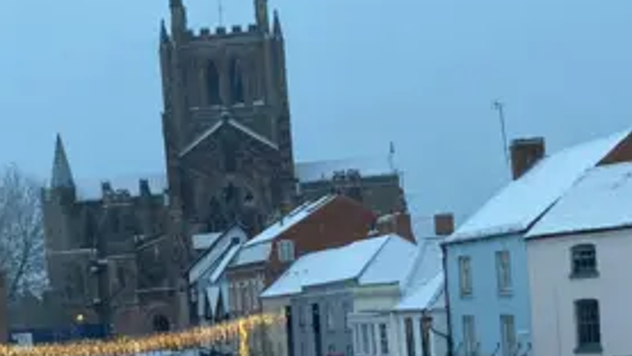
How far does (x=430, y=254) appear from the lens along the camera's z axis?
53419mm

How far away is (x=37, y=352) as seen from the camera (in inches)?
2226

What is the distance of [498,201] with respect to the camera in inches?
1798

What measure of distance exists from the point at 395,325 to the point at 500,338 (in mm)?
8296

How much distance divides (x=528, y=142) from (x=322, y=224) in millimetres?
23349

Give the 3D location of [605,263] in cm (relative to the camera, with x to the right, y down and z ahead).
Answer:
(841, 251, 3886)

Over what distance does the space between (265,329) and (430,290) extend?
66.2 ft

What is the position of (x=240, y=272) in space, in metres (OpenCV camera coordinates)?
(-4.32, 5.43, 75.25)

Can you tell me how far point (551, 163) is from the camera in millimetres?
45992

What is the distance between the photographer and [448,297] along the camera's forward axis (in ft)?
153

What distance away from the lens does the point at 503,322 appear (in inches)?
1675

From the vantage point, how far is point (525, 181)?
46094 millimetres

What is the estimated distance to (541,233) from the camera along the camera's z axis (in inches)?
1581

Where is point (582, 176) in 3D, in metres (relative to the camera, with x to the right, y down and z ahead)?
(8.31, -0.01, 41.78)

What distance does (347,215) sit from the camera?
71.5 metres
